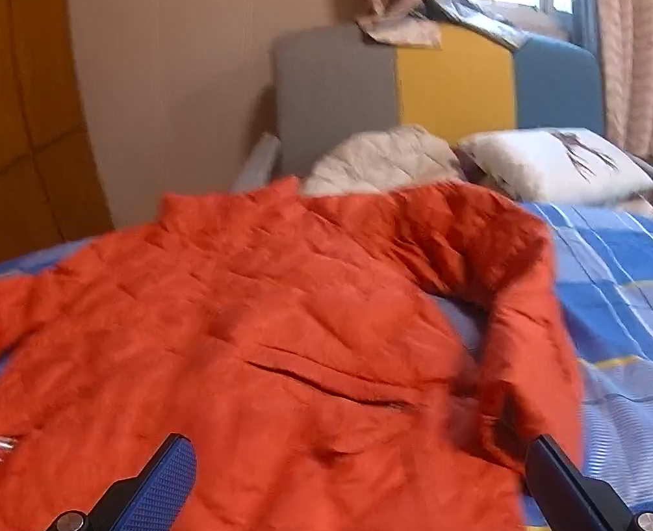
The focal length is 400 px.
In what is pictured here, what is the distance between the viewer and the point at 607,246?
52.2 cm

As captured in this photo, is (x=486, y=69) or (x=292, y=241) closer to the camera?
(x=292, y=241)

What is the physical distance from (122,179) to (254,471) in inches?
71.49

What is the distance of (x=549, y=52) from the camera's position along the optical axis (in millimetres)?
1080

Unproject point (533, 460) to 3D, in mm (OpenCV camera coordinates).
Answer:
(57, 52, 90)

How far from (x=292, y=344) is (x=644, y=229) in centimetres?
67.7

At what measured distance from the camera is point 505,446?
0.209 meters

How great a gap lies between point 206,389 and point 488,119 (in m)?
1.210

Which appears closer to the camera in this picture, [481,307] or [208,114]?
[481,307]

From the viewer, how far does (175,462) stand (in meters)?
0.091

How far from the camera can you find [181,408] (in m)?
0.257

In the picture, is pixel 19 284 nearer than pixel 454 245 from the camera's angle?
No

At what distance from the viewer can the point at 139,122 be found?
5.072ft

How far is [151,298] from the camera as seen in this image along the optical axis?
42.1 centimetres

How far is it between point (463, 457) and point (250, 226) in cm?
43.1

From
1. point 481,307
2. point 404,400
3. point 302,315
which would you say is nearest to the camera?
point 404,400

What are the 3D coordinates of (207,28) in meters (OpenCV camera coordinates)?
(-0.481, -0.948, 1.344)

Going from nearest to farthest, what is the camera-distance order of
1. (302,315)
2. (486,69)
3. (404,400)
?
1. (404,400)
2. (302,315)
3. (486,69)

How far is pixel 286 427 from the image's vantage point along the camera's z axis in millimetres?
240

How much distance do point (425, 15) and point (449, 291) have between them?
1.172 meters

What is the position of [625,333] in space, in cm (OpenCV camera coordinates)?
(33.2, 6.4, 35.3)

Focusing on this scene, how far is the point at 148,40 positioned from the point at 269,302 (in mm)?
1568

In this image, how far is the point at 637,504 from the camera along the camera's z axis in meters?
0.193
